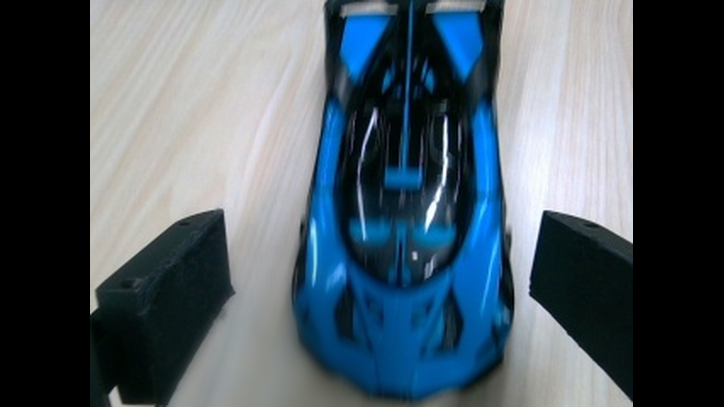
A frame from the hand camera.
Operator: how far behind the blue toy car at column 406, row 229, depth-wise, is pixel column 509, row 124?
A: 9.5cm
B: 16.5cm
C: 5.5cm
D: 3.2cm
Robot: C: 5.5cm
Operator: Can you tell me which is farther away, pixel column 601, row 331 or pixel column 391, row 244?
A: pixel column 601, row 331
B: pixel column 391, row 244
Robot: B: pixel column 391, row 244
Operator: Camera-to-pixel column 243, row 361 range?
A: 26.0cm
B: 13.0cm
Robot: B: 13.0cm
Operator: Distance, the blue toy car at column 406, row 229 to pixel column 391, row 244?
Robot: 0.6cm.
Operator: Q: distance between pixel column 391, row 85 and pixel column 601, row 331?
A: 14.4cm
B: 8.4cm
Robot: B: 8.4cm
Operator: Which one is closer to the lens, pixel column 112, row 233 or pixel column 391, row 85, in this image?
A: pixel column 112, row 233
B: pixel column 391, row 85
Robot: B: pixel column 391, row 85
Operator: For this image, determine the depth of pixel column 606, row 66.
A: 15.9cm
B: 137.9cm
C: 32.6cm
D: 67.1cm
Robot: A: 15.9cm
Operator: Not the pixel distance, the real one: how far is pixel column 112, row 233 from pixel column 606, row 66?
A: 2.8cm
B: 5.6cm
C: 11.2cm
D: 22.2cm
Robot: D: 22.2cm
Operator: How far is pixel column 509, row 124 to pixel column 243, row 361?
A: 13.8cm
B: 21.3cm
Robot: A: 13.8cm
